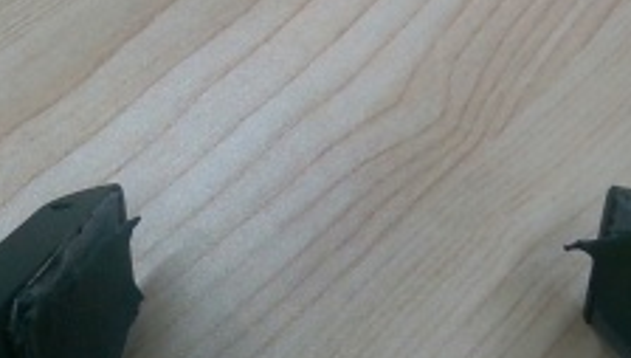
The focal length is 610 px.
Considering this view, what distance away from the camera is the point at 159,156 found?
0.385 ft

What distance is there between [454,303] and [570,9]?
0.241ft

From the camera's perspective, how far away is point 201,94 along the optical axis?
12.4cm

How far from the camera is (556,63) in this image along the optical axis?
0.128 m

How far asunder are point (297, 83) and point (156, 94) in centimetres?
2.8

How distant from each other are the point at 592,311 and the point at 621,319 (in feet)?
0.059

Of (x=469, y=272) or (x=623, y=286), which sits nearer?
(x=623, y=286)

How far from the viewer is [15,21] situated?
5.30 inches

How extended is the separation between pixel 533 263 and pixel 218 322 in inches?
2.18

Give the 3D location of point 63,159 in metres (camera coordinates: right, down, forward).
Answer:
(-0.048, -0.004, 0.117)

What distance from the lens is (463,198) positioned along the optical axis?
0.112 metres

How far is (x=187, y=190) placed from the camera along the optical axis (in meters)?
0.113

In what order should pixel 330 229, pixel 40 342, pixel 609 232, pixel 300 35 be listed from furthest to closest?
pixel 300 35 → pixel 330 229 → pixel 609 232 → pixel 40 342

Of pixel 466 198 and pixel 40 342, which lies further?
pixel 466 198

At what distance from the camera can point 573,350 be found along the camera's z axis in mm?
98

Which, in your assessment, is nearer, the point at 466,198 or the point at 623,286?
the point at 623,286

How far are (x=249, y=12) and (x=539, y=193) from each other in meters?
0.071

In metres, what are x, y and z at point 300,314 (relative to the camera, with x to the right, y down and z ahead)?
(-0.003, 0.023, 0.101)

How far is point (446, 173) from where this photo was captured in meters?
0.115

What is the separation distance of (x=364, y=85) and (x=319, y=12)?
0.021 meters

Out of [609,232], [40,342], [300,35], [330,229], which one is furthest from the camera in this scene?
[300,35]

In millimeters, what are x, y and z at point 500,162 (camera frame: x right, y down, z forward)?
(35, -3, 116)

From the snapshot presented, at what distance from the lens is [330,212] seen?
0.364 feet
